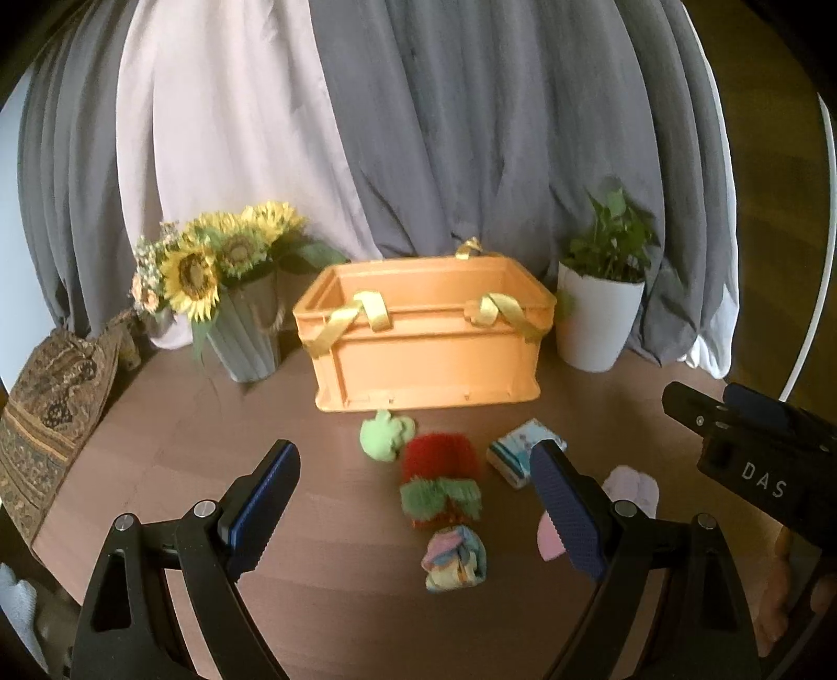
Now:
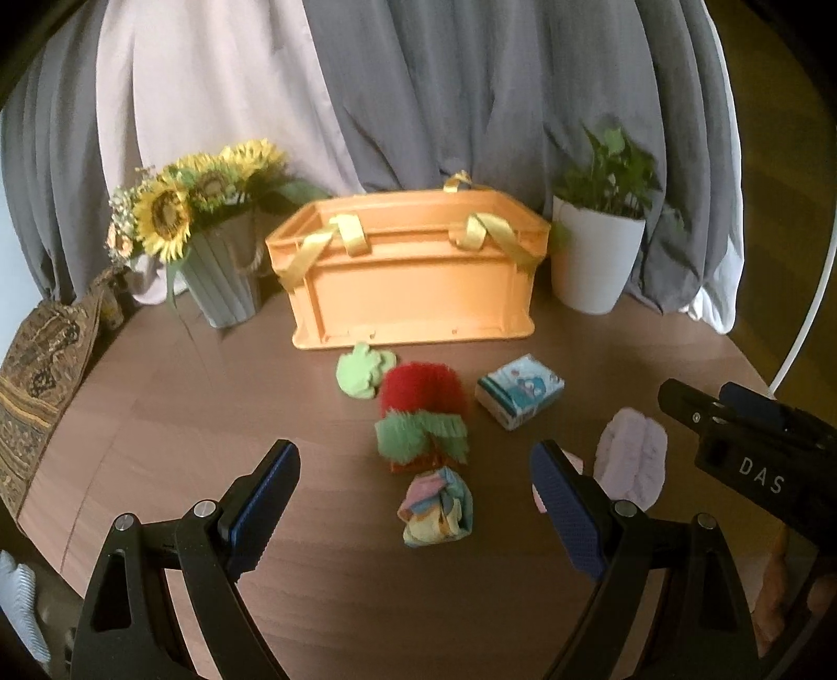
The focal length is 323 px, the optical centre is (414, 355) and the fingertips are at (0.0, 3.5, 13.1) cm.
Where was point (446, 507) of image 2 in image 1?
[464, 559]
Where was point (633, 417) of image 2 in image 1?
[628, 474]
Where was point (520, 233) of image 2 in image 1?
[528, 309]
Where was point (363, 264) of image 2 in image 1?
[385, 338]
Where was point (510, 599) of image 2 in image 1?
[519, 633]
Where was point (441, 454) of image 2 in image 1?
[457, 512]
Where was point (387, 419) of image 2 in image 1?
[410, 484]
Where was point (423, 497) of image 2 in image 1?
[444, 551]
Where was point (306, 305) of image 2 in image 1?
[330, 371]
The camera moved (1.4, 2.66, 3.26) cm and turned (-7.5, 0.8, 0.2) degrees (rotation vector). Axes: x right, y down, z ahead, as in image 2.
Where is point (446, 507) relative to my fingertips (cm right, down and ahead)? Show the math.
Same point in image 1: (464, 559)
Lens distortion: too large to triangulate
Depth ~ 18.5 cm
Right of the camera ~ 2.0 cm
Down from the camera ~ 9.5 cm
From the fingertips = (right, down, depth) - fingertips = (2.0, 9.5, 18.5) - (0.0, 3.5, 13.1) = (2.0, 6.0, 5.4) cm
Between the fingers? no
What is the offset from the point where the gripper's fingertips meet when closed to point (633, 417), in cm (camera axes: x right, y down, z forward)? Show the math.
Same point in image 1: (628, 474)
Lens distortion: too large to triangulate
Depth ~ 22.5 cm
Right of the camera ~ 18.6 cm
Down from the camera ~ 5.2 cm
From the fingertips = (right, down, depth) - fingertips = (18.6, 5.2, 22.5) - (0.0, 3.5, 13.1) = (18.6, 1.7, 9.4) cm
Between the fingers? no
